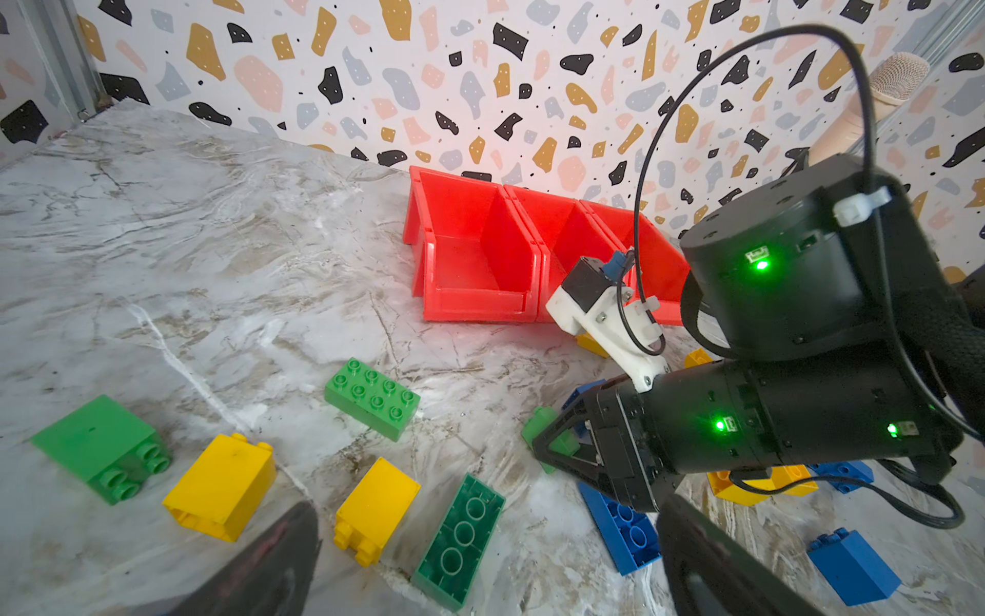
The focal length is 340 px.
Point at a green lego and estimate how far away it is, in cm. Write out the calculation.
Position in the image: (449, 565)
Edges: (438, 530), (483, 554)
Span in pixels = sqrt((483 - 438)^2 + (554 - 530)^2) = 51 px
True span: about 3.1 cm
Depth = focal length * true span / span in pixels = 340 * 3.1 / 51 = 20.7 cm
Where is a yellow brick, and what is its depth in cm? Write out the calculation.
Position in the image: (374, 507)
Edges: (349, 495), (395, 528)
Span in pixels = sqrt((395 - 349)^2 + (528 - 495)^2) = 57 px
True span: about 3.2 cm
Depth = focal length * true span / span in pixels = 340 * 3.2 / 57 = 19.1 cm
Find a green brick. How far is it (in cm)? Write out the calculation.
Position in the image: (367, 396)
Edges: (334, 376), (410, 420)
Span in pixels = sqrt((410 - 334)^2 + (420 - 376)^2) = 88 px
True span: about 6.5 cm
Depth = focal length * true span / span in pixels = 340 * 6.5 / 88 = 25.1 cm
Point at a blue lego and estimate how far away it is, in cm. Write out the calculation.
Position in the image: (860, 576)
Edges: (830, 585), (874, 550)
Span in pixels = sqrt((874 - 830)^2 + (585 - 550)^2) = 56 px
True span: about 4.4 cm
Depth = focal length * true span / span in pixels = 340 * 4.4 / 56 = 26.7 cm
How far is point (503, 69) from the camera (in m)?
0.51
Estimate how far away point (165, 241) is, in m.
0.32
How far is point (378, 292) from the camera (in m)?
0.36
